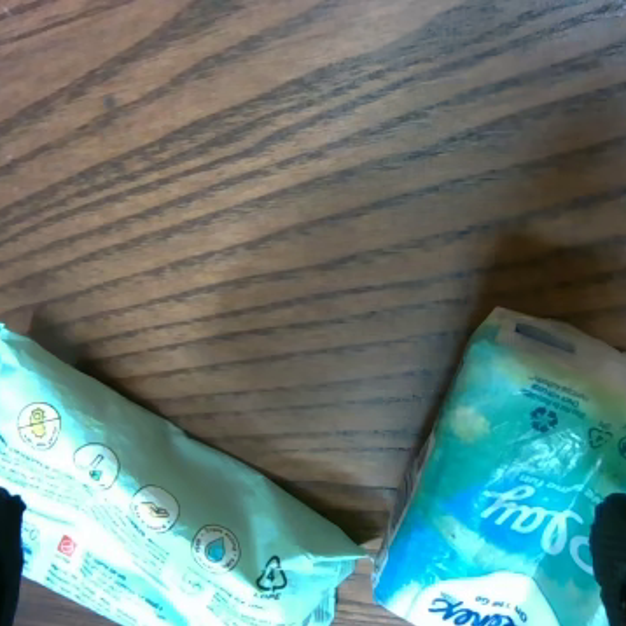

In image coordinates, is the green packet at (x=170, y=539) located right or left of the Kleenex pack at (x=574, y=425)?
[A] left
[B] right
A
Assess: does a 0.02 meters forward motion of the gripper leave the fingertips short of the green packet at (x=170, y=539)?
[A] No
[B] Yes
B
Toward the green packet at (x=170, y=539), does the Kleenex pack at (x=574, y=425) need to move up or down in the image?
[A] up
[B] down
B
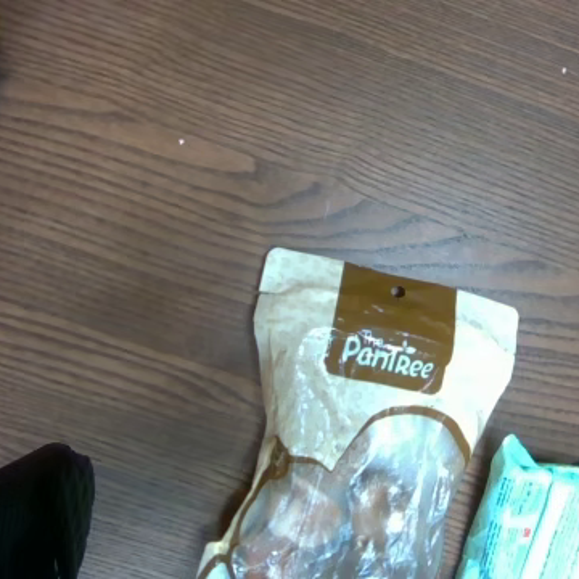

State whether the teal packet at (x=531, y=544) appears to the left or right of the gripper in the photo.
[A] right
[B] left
A
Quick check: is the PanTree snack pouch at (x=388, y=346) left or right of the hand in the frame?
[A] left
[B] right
B
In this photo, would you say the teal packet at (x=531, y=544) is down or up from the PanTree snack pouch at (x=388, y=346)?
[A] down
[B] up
A
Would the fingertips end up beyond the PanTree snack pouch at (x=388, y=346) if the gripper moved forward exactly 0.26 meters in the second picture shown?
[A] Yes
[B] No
A
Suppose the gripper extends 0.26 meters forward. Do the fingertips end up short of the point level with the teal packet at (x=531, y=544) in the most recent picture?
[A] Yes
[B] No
B
